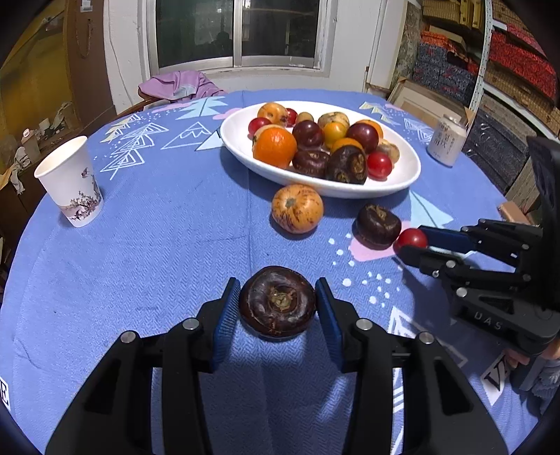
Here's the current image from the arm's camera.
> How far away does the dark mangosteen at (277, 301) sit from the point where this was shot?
10.9 cm
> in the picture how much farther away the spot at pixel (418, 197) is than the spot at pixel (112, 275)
8.9 cm
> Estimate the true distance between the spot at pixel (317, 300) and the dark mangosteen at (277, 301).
2.2 cm
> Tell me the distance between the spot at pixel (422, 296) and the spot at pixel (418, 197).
14.0 cm
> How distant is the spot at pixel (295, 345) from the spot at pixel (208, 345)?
6.9 cm
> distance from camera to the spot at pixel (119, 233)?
16.6 cm
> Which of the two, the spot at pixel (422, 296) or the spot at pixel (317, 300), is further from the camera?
the spot at pixel (422, 296)
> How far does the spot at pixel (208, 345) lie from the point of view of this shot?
6.8 cm
